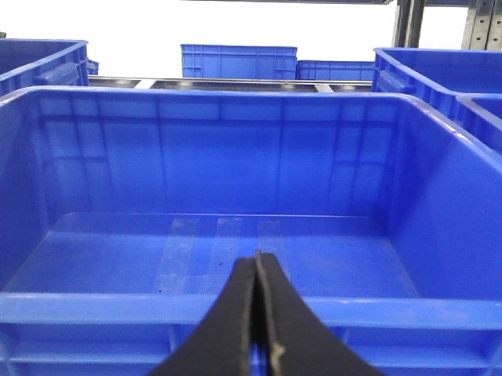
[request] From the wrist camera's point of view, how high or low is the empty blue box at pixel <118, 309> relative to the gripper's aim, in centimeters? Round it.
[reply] Down by 3 cm
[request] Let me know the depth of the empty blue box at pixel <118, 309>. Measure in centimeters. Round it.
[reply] 15 cm
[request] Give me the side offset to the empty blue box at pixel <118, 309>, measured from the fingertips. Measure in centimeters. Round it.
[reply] Left by 5 cm
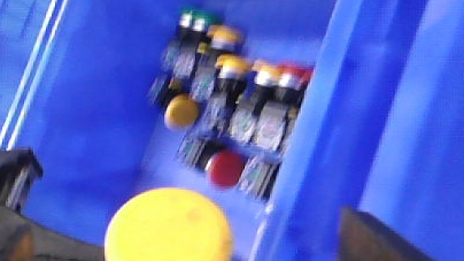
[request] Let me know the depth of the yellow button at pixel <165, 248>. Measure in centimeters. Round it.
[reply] 16 cm
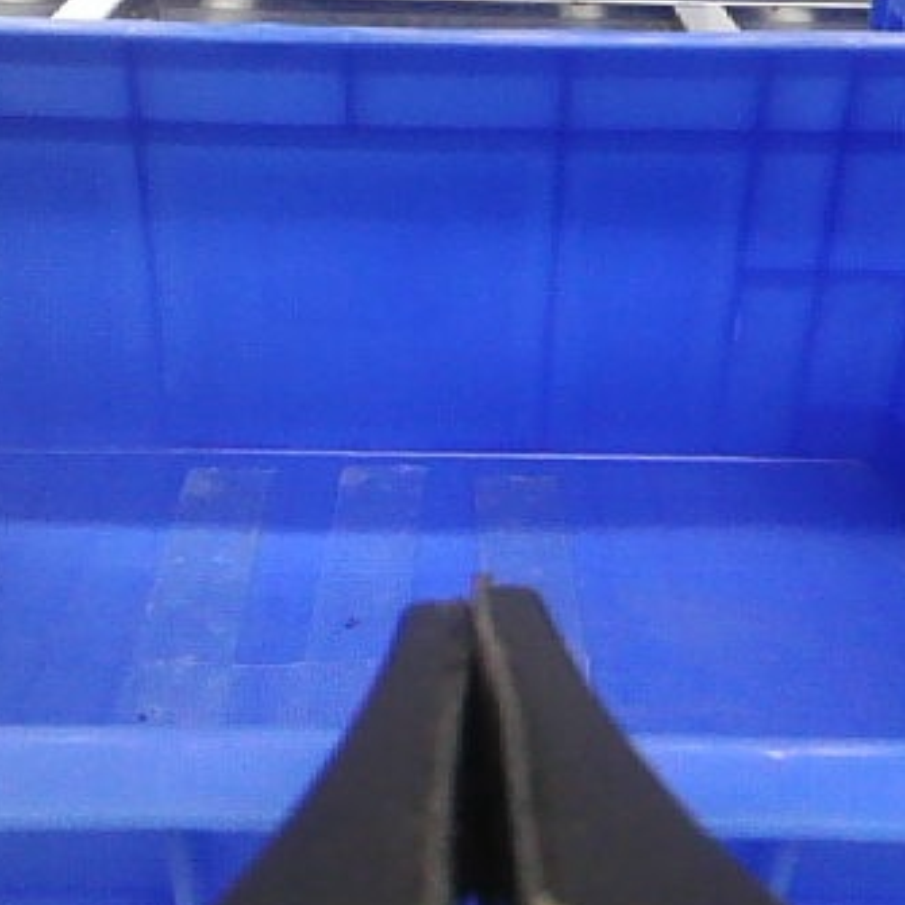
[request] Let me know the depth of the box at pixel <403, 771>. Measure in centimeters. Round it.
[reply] 8 cm
